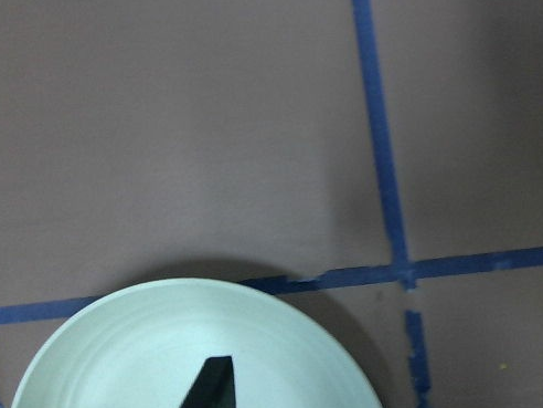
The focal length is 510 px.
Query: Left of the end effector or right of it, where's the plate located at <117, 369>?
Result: left
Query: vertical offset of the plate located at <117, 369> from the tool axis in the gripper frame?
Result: down by 0.057 m
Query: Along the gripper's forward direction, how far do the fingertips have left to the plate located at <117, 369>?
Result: ~0.113 m
